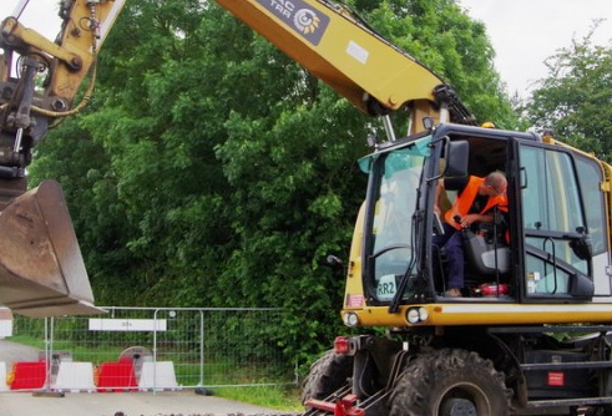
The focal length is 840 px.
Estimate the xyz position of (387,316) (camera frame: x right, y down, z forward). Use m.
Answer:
(0.64, 0.87, 6.81)

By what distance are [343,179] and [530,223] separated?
9.35 m

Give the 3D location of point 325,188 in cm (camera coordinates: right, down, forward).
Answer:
(37, -37, 1604)

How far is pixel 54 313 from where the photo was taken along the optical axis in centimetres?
568

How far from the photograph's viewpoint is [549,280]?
278 inches

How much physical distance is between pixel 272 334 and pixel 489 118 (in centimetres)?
596

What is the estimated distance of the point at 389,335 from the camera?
7.40 meters

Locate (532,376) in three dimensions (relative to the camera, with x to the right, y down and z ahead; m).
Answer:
(1.83, 1.36, 6.98)

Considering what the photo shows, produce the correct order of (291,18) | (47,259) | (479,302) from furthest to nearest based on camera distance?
(291,18) → (479,302) → (47,259)

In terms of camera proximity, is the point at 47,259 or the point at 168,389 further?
the point at 168,389

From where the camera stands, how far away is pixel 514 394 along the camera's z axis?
22.8 ft

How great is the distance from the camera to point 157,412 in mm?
12108

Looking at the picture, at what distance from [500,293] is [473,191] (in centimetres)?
84

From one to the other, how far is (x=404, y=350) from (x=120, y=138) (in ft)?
43.1

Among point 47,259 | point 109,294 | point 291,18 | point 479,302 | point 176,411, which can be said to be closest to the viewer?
point 47,259

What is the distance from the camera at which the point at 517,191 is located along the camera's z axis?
694 cm

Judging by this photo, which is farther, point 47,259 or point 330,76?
point 330,76

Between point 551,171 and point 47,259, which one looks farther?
point 551,171

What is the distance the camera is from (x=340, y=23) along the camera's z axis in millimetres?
8026

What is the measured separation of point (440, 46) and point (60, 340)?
29.5 ft

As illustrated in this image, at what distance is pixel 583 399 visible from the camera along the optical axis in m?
7.12

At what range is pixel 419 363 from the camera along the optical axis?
21.0ft

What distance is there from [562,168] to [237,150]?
886 cm
